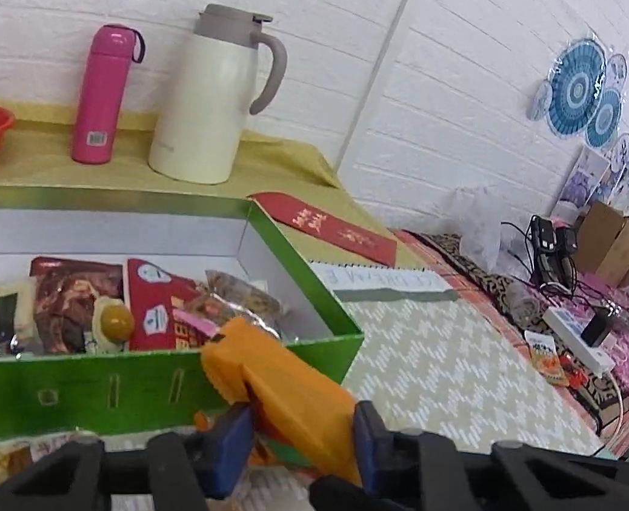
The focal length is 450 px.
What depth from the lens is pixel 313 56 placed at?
2.430ft

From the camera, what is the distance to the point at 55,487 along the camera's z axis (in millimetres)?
76

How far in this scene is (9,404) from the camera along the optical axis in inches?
7.41

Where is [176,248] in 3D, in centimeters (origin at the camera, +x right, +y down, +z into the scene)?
(-13.6, -0.8, 43.0)

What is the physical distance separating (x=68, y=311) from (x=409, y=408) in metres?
0.279

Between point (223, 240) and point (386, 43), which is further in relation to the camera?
point (386, 43)

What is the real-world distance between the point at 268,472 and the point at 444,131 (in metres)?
0.884

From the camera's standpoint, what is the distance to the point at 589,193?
139.0cm

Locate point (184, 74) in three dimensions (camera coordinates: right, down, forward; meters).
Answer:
(-0.181, -0.255, 0.579)

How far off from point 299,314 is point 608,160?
4.961 feet

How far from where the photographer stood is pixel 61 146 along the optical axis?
0.586 metres

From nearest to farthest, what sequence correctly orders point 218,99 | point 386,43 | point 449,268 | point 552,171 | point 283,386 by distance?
1. point 283,386
2. point 218,99
3. point 386,43
4. point 449,268
5. point 552,171

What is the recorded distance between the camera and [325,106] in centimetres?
80.8

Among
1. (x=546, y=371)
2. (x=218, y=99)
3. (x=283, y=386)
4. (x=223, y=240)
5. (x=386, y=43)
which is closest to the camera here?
(x=283, y=386)

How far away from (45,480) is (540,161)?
4.462 feet

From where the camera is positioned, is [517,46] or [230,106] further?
[517,46]

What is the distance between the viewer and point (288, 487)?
250 millimetres

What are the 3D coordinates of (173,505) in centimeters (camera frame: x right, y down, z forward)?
(-2.5, 4.2, 6.6)

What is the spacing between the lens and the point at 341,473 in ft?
0.437

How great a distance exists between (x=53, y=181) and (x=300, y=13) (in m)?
0.472

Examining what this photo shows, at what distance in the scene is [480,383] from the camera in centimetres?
42.3

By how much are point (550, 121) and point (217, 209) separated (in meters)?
1.068

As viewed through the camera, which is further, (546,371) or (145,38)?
(546,371)
